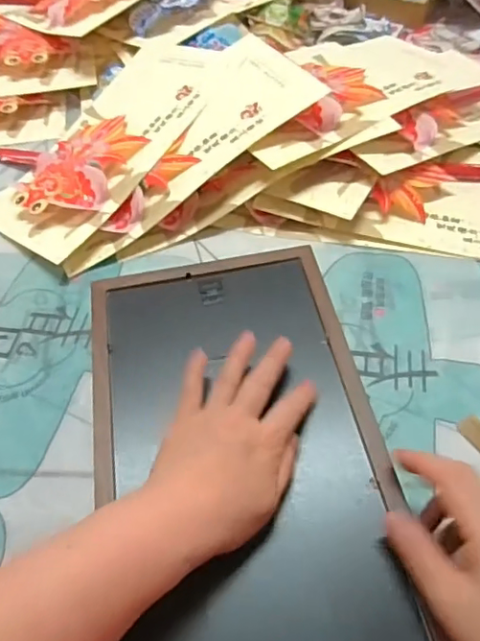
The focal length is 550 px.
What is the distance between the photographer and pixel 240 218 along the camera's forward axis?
1.907 ft

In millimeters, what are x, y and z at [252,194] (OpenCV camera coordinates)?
(12, -131, 563)

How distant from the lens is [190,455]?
337 mm

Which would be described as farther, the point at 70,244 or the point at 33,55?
the point at 33,55

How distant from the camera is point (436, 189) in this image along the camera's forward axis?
0.601 metres

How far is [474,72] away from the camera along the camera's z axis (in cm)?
72.7

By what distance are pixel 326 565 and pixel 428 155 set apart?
43.2 cm

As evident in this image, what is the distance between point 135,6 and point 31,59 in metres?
0.163

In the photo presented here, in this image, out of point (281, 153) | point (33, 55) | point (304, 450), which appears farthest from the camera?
point (33, 55)

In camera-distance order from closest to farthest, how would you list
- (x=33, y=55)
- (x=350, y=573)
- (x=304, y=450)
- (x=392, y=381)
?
(x=350, y=573) → (x=304, y=450) → (x=392, y=381) → (x=33, y=55)

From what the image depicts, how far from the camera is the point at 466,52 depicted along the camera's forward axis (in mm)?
799

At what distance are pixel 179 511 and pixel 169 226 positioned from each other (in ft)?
1.097

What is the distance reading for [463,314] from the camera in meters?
0.505

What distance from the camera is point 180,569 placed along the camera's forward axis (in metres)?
0.309

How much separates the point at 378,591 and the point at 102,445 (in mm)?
202

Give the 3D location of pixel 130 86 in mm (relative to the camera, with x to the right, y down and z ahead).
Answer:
(-138, -294, 674)

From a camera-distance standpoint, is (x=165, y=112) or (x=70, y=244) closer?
(x=70, y=244)

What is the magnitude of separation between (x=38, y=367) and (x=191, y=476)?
22.7 centimetres

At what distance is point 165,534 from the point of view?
1.010 feet

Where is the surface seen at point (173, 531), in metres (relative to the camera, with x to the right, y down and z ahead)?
(-0.037, 0.116, 0.310)

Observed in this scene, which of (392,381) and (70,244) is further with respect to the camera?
(70,244)

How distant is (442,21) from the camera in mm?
837

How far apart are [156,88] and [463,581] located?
58.4 cm
